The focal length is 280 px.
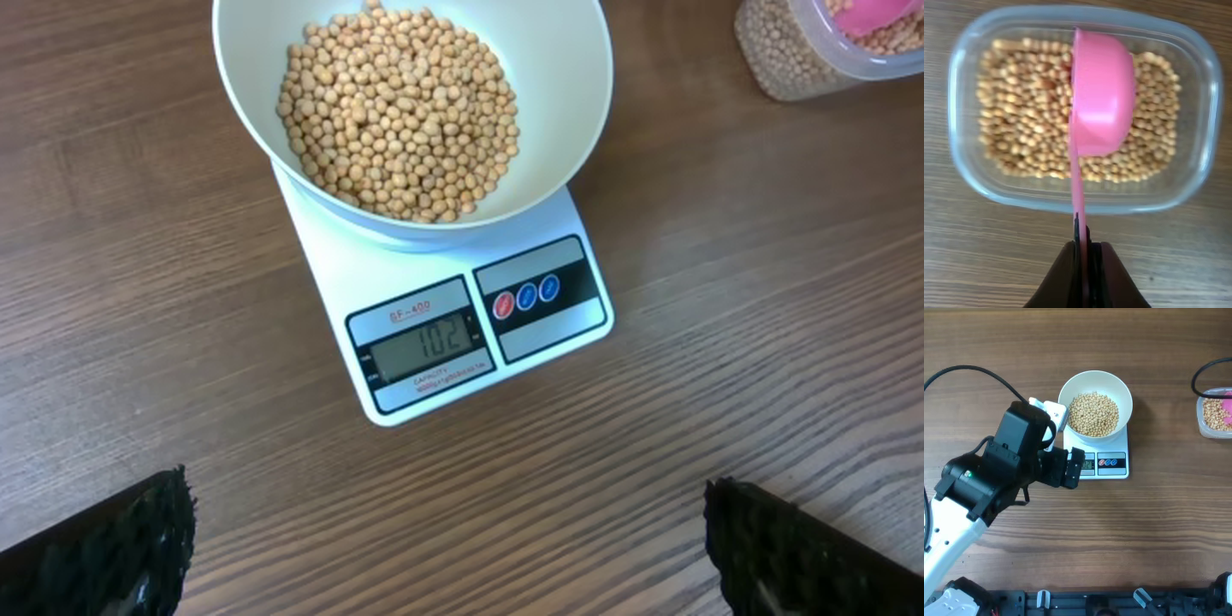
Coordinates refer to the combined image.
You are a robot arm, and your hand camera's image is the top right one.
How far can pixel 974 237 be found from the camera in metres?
0.25

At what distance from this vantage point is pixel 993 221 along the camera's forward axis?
0.25 meters

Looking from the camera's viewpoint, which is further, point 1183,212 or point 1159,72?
point 1183,212

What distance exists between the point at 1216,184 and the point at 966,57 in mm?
224

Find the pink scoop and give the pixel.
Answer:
(1102,90)

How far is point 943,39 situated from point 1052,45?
0.10 metres

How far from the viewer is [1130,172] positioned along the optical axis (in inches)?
8.00

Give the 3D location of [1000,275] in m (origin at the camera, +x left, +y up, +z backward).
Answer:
(0.070, -0.110, -0.254)

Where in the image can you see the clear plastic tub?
[1199, 163]

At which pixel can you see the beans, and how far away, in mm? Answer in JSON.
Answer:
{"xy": [1014, 128], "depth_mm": 193}

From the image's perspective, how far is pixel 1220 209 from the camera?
0.25 metres

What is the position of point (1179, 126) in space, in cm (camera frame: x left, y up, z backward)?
(-7.3, 2.0, -19.5)

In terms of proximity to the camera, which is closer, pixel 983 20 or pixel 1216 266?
pixel 983 20

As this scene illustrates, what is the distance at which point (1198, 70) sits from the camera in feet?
0.55

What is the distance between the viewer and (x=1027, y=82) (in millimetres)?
188

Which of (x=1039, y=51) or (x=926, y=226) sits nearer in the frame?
(x=1039, y=51)

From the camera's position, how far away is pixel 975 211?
0.801 feet

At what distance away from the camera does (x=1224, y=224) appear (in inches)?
9.94

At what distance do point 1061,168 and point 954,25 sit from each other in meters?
0.14

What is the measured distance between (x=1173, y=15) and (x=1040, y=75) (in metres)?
0.12
